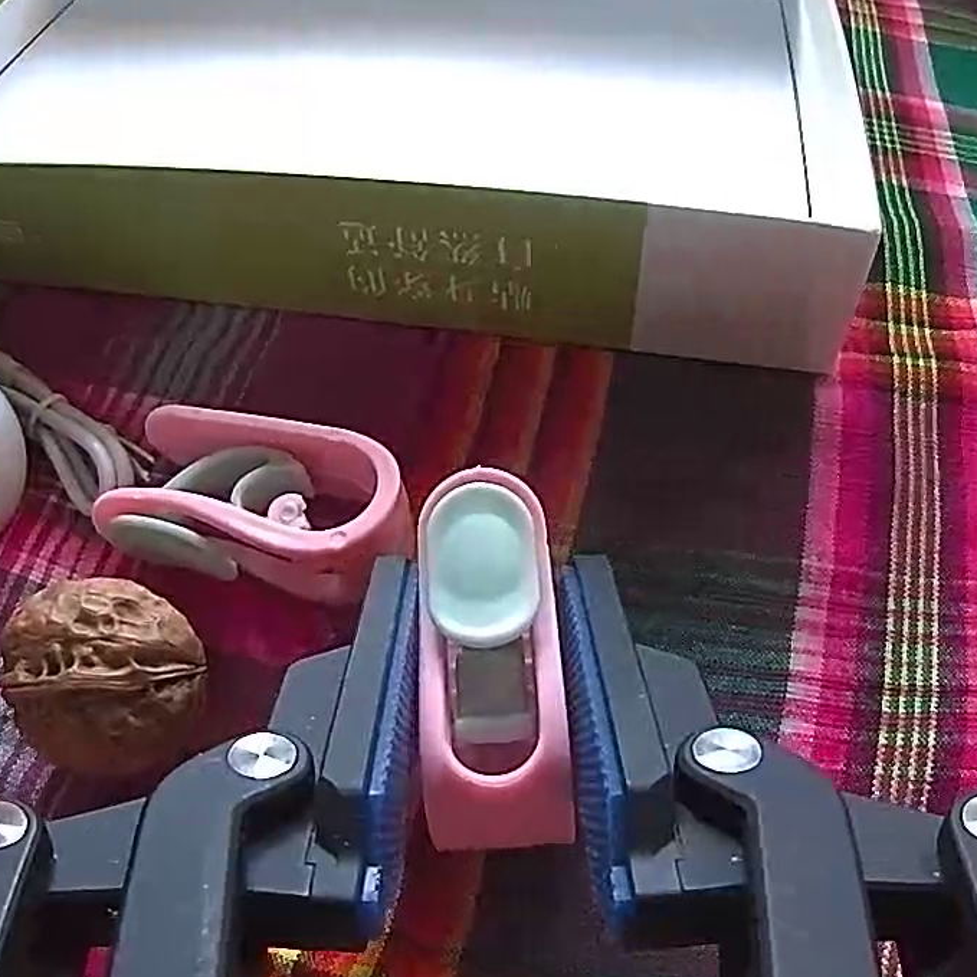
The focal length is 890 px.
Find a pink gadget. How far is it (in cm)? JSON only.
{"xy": [235, 504], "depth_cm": 13.4}
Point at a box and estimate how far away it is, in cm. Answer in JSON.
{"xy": [489, 101], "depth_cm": 21.1}
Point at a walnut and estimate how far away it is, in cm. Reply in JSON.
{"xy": [98, 666], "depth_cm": 10.4}
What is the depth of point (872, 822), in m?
0.071
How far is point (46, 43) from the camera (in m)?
0.254
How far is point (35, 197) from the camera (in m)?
0.159
